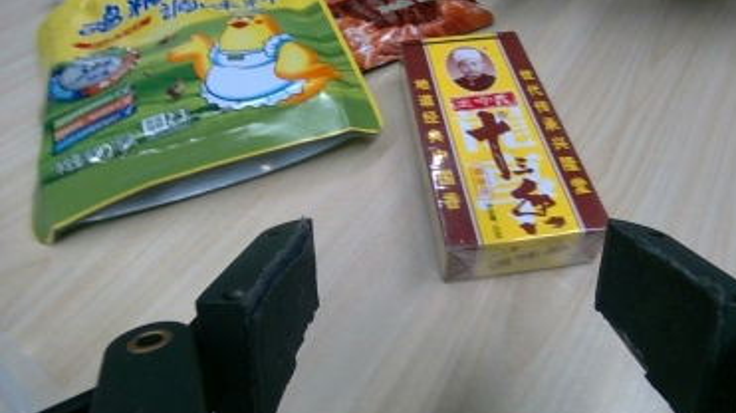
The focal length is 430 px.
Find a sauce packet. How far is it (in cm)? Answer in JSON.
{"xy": [209, 88], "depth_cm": 18.2}
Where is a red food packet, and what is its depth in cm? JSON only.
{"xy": [389, 14], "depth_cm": 24.5}
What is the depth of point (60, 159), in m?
0.167
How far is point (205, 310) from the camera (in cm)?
6.4
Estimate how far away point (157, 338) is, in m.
0.066
